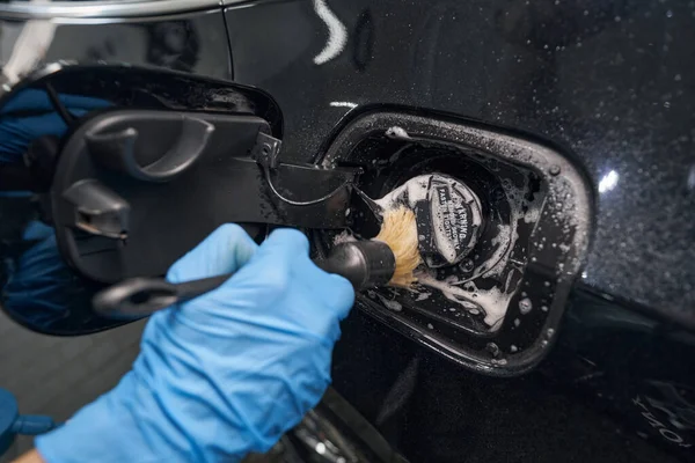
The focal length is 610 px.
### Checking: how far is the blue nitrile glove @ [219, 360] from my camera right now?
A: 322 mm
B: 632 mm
A: 322 mm

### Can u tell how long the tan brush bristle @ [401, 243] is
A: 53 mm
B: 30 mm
A: 53 mm

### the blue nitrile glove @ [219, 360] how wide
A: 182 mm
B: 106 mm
B: 106 mm

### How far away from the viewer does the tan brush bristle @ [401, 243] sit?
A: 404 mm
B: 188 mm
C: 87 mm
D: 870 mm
A: 404 mm

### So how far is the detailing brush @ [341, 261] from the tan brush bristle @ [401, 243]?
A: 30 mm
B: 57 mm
B: 57 mm

